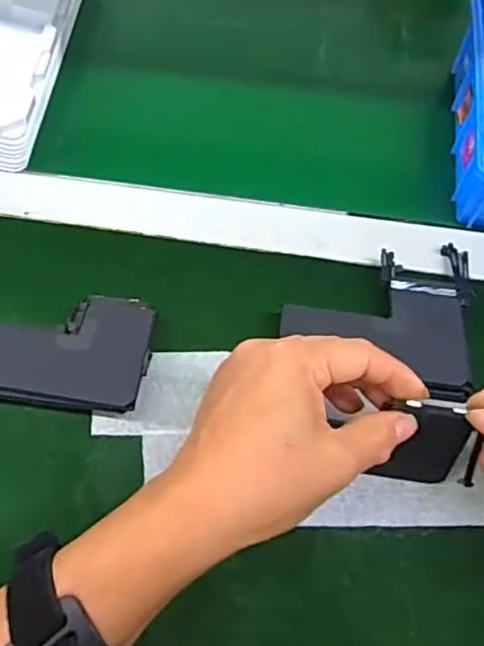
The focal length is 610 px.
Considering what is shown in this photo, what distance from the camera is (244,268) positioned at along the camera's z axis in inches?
16.34

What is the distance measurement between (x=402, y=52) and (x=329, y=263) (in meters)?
0.26

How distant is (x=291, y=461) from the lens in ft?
0.86

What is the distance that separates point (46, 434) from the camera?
1.165ft

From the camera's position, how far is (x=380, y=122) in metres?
0.54

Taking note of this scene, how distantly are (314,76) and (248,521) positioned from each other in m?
0.42

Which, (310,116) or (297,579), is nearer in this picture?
(297,579)

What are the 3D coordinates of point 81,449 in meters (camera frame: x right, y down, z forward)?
(-0.092, 0.067, 0.353)

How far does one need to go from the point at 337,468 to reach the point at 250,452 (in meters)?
0.04

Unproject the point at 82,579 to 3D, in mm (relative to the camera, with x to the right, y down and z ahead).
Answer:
(-64, 97, 252)

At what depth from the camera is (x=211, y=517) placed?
0.26 meters

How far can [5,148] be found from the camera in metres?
0.41

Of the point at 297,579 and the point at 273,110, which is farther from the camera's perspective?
the point at 273,110

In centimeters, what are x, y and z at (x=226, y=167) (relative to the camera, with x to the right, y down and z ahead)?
(-1.7, -15.6, 58.7)

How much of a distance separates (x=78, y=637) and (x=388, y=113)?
462mm

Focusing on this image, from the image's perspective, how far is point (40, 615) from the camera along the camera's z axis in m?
0.25

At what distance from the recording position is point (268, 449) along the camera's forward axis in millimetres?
261

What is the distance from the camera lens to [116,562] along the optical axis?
9.99 inches

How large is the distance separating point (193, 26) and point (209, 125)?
9.4 cm

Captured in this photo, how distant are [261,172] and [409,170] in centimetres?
13.7
